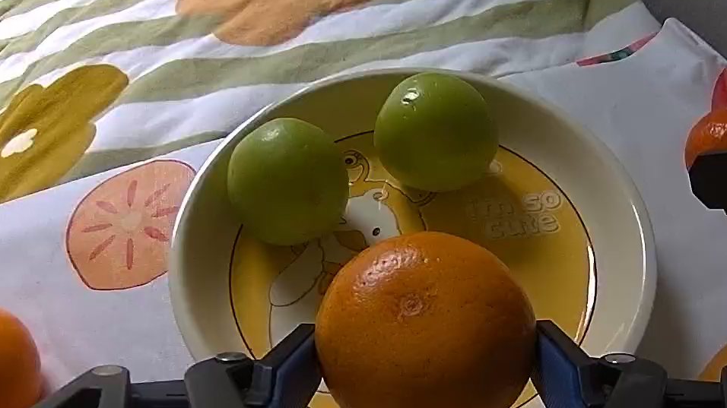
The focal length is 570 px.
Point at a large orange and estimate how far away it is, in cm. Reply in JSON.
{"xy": [426, 325], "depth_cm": 12.3}
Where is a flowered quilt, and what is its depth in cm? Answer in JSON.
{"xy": [125, 37], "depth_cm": 67.4}
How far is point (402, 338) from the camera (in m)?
0.123
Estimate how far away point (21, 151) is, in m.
0.537
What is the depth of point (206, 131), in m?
0.559
